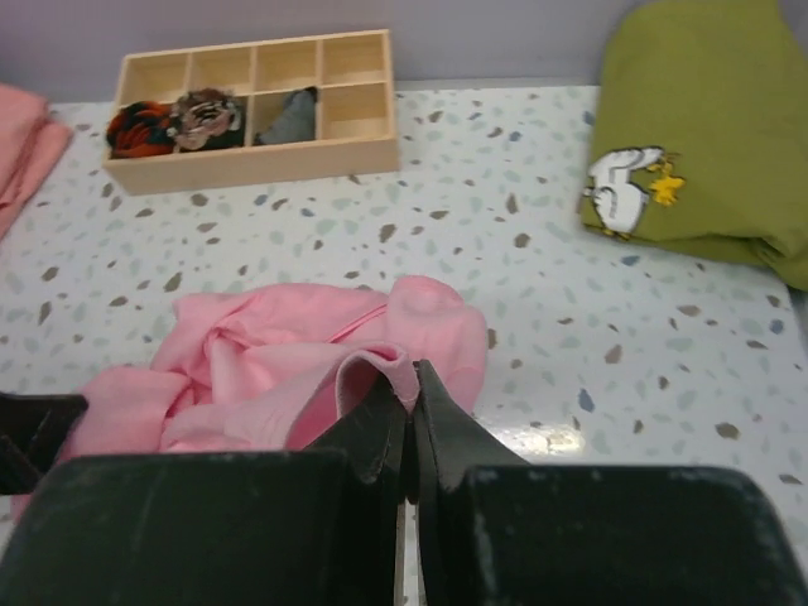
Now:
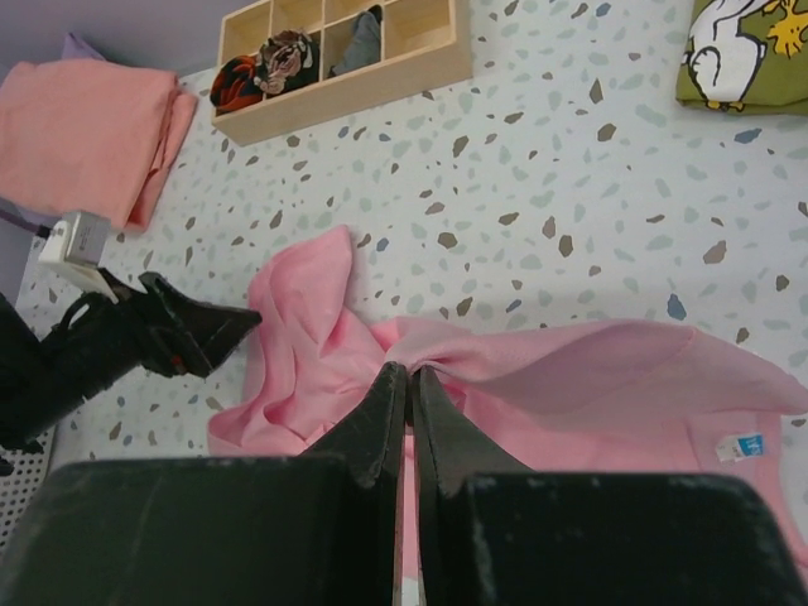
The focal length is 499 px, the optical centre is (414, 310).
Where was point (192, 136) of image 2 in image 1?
[61, 173]
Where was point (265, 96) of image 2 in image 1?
[178, 150]
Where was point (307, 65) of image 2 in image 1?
[234, 127]
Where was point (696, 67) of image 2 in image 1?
[597, 200]
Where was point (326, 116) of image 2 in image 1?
[242, 181]
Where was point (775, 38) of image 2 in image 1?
[655, 191]
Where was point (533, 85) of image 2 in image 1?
[456, 188]
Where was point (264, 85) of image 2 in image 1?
[180, 138]
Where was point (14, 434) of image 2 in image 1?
moved
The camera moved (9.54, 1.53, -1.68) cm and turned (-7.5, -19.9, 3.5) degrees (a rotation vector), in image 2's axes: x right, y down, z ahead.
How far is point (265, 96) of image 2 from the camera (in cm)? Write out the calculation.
Match in image 1: (178, 150)
Lens distortion: small
With the camera's turn undone = (178, 150) rotated by (7.5, 19.9, -3.5) degrees = (350, 103)
Parallax in x = 350 - 265 = 85 px
Pixels from centre = 350 - 414 = -64 px
Depth = (focal length · move right - pixels from centre · move ahead) / parallax = (499 · 9.54 - (-64) · (-1.68)) / 85 = (4760.46 - 107.52) / 85 = 4652.94 / 85 = 54.7 cm
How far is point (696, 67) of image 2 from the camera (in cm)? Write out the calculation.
Match in image 1: (597, 200)
Lens distortion: small
With the camera's turn undone = (597, 200) rotated by (7.5, 19.9, -3.5) degrees = (837, 73)
Parallax in x = 837 - 696 = 141 px
Pixels from centre = 837 - 414 = 423 px
Depth = (focal length · move right - pixels from centre · move ahead) / parallax = (499 · 9.54 - 423 · (-1.68)) / 141 = (4760.46 - (-710.64)) / 141 = 5471.1 / 141 = 38.8 cm
